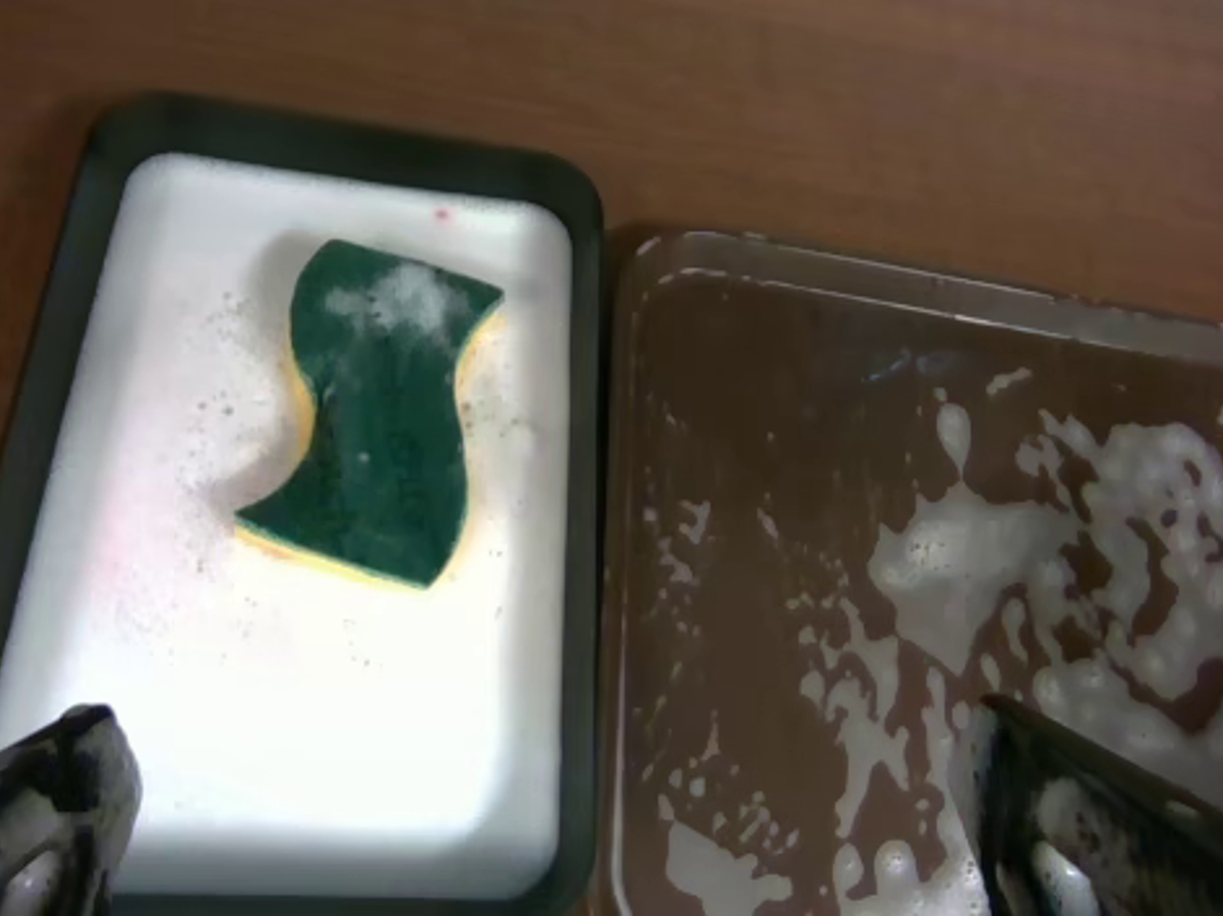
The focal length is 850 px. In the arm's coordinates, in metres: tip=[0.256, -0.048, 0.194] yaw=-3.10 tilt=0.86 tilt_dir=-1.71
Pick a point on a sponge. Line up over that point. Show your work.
Sponge: at (368, 511)
Where the gripper would land: (424, 774)
Offset right in the image ~ -0.025 m
Offset up in the image ~ 0.080 m
Image right, in the arm's axes = (cos(yaw), sin(yaw)) = (cos(-3.10), sin(-3.10)) = (-0.999, -0.042)
Image up, in the arm's axes = (-sin(yaw), cos(yaw)) = (0.042, -0.999)
Move = offset right * image right + offset up * image up = -0.025 * (-0.999, -0.042) + 0.080 * (0.042, -0.999) = (0.028, -0.079) m
Goal = tip + move = (0.256, -0.048) + (0.028, -0.079) = (0.284, -0.127) m
Distance to move = sqrt(0.028**2 + (-0.079)**2) = 0.084 m
Lined up before the move (within 0.02 m)? 0.084 >= 0.02, so no
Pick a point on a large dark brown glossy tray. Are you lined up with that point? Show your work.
Large dark brown glossy tray: at (794, 352)
Where the gripper would land: (424, 774)
Offset right in the image ~ 0.152 m
Offset up in the image ~ 0.175 m
Image right, in the arm's axes = (cos(yaw), sin(yaw)) = (cos(-3.10), sin(-3.10)) = (-0.999, -0.042)
Image up, in the arm's axes = (-sin(yaw), cos(yaw)) = (0.042, -0.999)
Move = offset right * image right + offset up * image up = 0.152 * (-0.999, -0.042) + 0.175 * (0.042, -0.999) = (-0.144, -0.181) m
Goal = tip + move = (0.256, -0.048) + (-0.144, -0.181) = (0.112, -0.229) m
Distance to move = sqrt((-0.144)**2 + (-0.181)**2) = 0.231 m
Lined up (within 0.02 m)? 0.231 >= 0.02, so no
